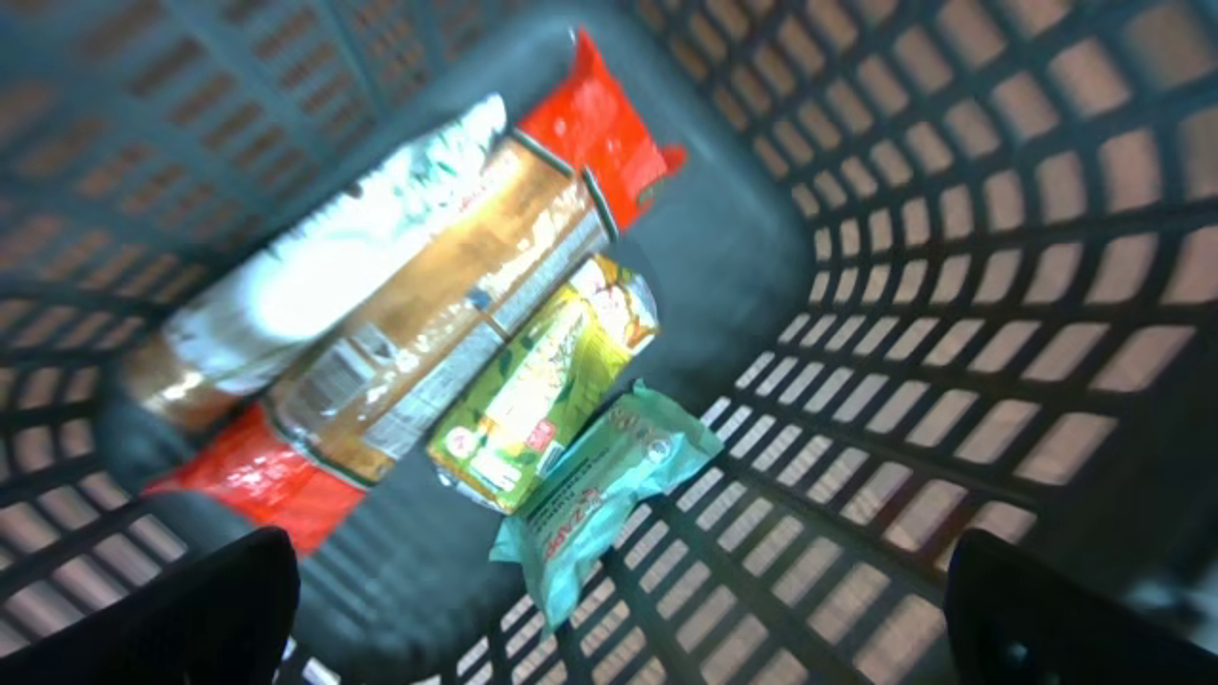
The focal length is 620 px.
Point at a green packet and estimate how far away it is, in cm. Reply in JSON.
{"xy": [649, 446], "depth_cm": 30.4}
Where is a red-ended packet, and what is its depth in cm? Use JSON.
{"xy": [280, 467], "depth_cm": 28.3}
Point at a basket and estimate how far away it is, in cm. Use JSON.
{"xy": [923, 238], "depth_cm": 29.3}
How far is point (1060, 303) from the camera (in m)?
0.217
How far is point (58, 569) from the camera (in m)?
0.243
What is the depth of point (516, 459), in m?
0.309
